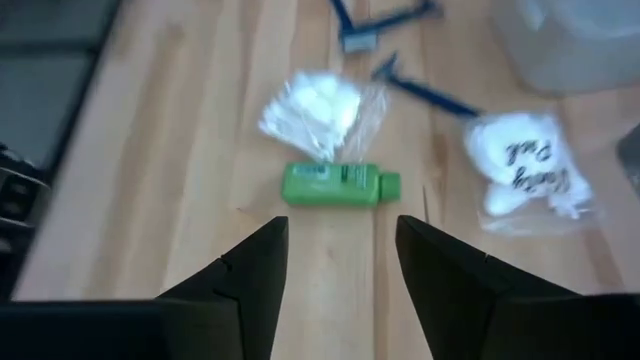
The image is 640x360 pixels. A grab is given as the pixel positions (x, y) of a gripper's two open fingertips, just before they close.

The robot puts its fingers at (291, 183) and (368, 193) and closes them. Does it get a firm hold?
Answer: No

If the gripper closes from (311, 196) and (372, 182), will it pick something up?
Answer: No

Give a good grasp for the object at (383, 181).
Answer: [[339, 220], [343, 161]]

